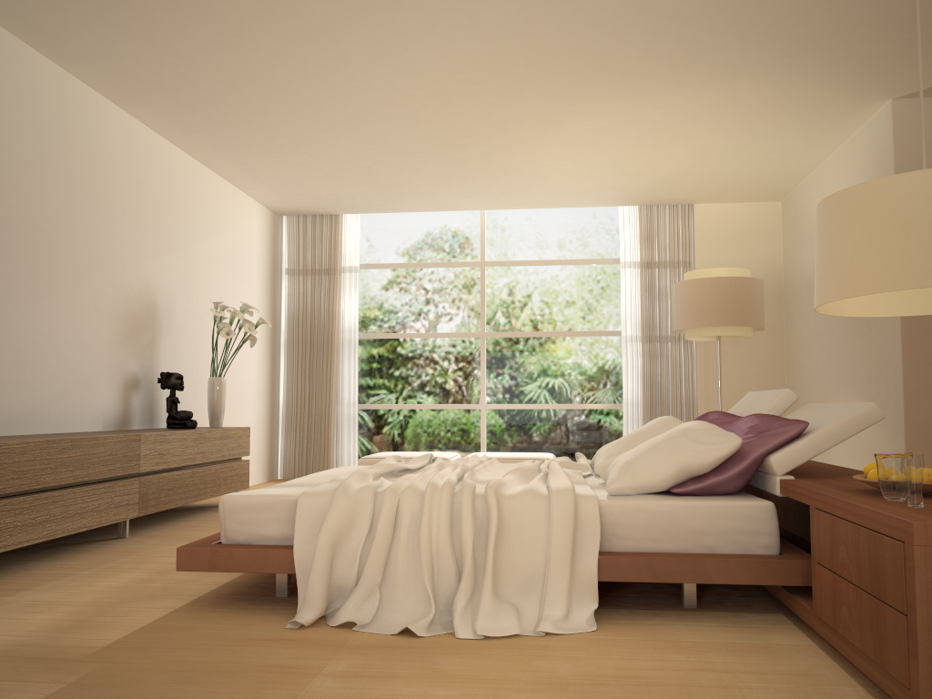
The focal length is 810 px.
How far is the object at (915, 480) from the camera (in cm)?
233.0
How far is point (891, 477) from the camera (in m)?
2.43
